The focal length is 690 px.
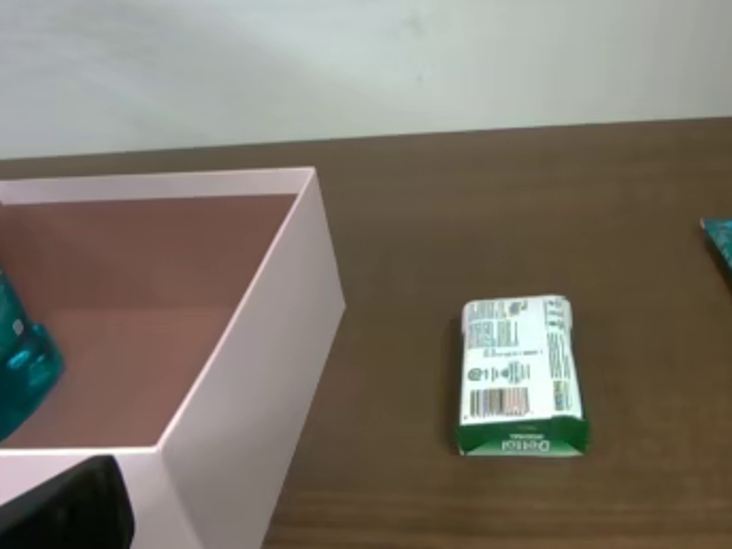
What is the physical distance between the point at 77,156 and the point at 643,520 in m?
0.62

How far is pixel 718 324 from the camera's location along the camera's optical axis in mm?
351

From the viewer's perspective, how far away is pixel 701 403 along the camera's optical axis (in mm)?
310

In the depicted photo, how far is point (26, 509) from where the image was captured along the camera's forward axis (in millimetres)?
85

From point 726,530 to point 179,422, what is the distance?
0.680 ft

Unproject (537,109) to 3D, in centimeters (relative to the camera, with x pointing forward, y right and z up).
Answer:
(59.0, 15.2, 14.6)

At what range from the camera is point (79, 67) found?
65.0cm

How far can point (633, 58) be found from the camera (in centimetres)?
54.7

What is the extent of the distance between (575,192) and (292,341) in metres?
0.26

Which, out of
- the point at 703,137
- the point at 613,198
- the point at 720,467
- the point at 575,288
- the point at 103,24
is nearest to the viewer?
the point at 720,467

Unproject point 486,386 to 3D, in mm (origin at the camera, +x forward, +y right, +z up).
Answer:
(306, 54, -49)

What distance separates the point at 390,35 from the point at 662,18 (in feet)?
0.74

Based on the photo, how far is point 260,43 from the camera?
1.981 feet

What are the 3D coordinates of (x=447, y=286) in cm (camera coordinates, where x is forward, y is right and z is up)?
(42.1, 5.1, -0.7)

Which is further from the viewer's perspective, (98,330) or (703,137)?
(703,137)

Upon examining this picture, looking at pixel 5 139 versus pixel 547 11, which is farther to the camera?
pixel 5 139

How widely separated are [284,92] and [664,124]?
1.107ft

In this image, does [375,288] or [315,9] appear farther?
[315,9]

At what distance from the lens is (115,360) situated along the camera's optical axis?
41.5 cm

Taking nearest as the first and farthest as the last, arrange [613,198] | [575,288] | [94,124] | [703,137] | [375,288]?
[575,288]
[375,288]
[613,198]
[703,137]
[94,124]

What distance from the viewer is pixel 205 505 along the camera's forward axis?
9.66 inches

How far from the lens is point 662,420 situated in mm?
306

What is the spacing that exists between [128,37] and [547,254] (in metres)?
0.42
